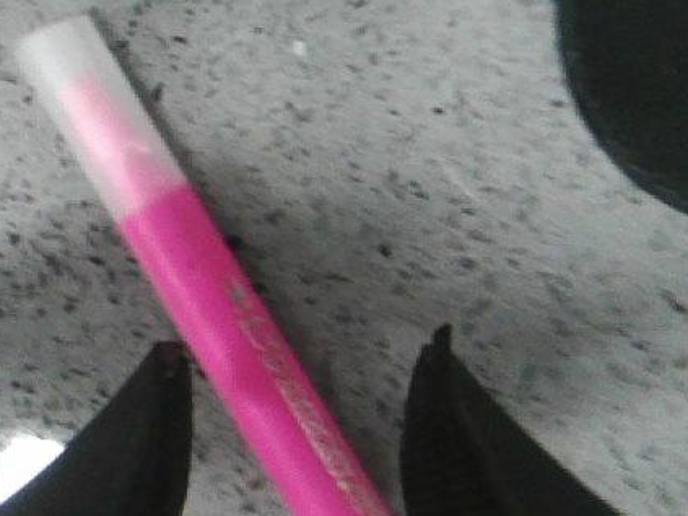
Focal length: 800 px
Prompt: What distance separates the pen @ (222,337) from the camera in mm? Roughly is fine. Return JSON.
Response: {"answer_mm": 142}

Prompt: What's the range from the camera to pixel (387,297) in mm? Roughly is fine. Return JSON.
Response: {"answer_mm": 161}

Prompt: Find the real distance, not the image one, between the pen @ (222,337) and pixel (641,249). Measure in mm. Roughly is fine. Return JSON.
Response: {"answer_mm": 88}

